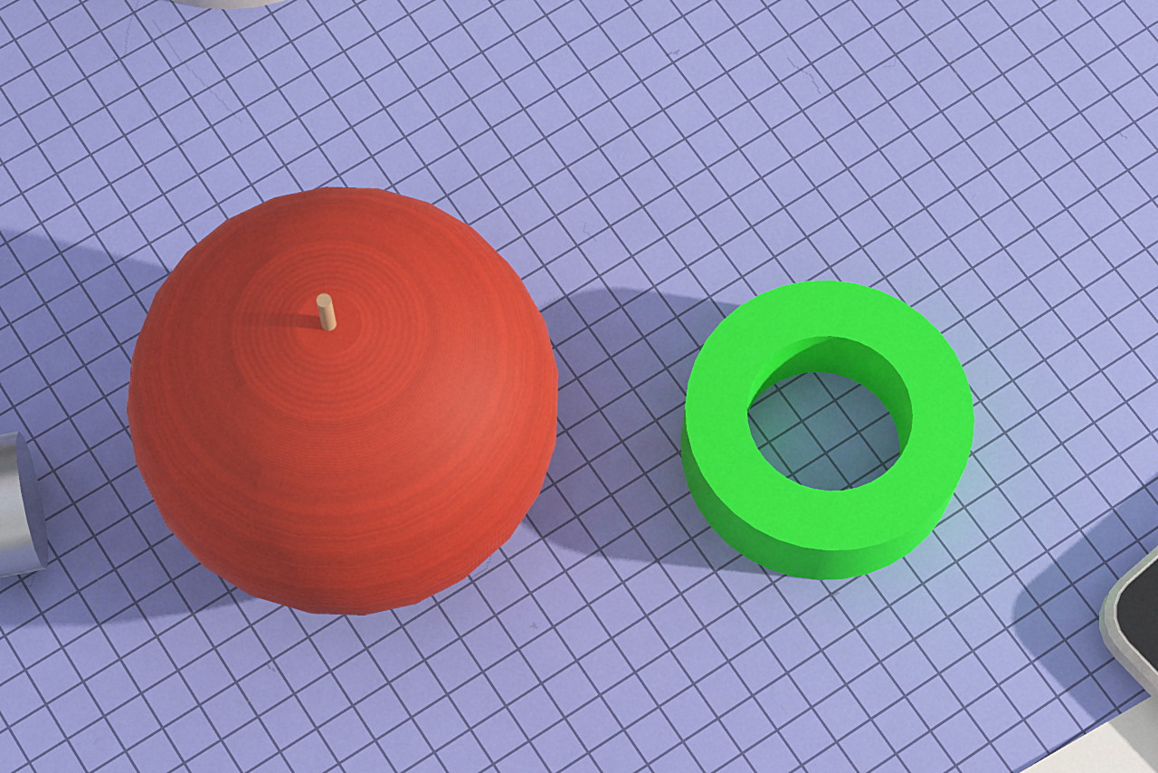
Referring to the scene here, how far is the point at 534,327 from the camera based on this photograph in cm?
45.2

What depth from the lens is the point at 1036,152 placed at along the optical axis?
525 millimetres

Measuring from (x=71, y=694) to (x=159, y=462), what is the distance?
2.53 inches

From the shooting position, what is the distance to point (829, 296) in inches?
19.35

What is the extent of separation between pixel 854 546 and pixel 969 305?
6.7 centimetres

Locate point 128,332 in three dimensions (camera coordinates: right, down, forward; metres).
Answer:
(-0.091, -0.011, 0.508)

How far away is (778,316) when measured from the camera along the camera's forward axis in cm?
49.0

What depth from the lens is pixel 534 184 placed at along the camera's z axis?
0.521m

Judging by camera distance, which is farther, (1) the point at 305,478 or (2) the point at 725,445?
(2) the point at 725,445

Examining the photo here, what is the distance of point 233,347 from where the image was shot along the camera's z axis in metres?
0.430

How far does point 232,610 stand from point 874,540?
12.5 cm

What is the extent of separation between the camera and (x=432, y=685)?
0.481 meters

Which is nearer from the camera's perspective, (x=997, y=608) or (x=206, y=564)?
(x=206, y=564)

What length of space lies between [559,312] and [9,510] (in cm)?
11.7

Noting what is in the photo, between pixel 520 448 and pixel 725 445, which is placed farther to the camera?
pixel 725 445

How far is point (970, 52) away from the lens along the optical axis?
533 mm

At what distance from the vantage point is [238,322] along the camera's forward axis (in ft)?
1.417

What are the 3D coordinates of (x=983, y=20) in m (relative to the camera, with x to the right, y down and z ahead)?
(0.087, -0.078, 0.536)

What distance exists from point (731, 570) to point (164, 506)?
114 millimetres

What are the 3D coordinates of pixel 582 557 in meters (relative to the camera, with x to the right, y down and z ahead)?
(0.001, 0.033, 0.491)

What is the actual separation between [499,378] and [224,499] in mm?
52
